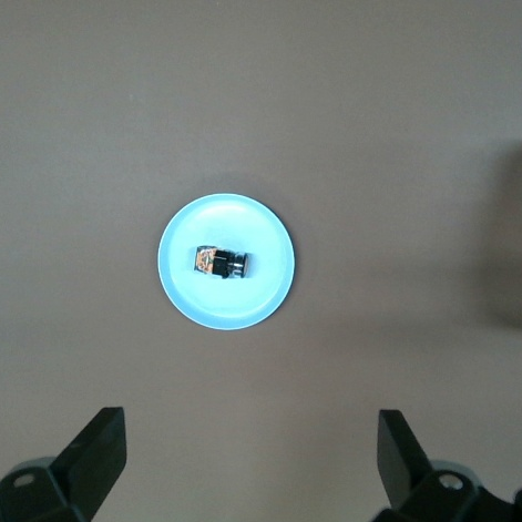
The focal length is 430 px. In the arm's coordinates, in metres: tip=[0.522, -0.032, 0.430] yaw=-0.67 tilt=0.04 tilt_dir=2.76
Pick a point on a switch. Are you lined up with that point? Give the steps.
Switch: pixel (222, 263)
Going straight down, the gripper lands at: (284, 284)
Gap right in the image: about -0.081 m
Gap up in the image: about 0.033 m
Image right, in the arm's axes = (cos(yaw), sin(yaw)) = (cos(-0.67), sin(-0.67)) = (0.784, -0.621)
Image up, in the arm's axes = (-sin(yaw), cos(yaw)) = (0.621, 0.784)
Move = gap right * image right + gap up * image up = -0.081 * (0.784, -0.621) + 0.033 * (0.621, 0.784) = (-0.043, 0.076) m
Goal = tip + move = (0.522, -0.032) + (-0.043, 0.076) = (0.479, 0.044) m
Distance to move = sqrt((-0.043)^2 + 0.076^2) = 0.087 m
Lined up (within 0.02 m)? 0.087 >= 0.02, so no
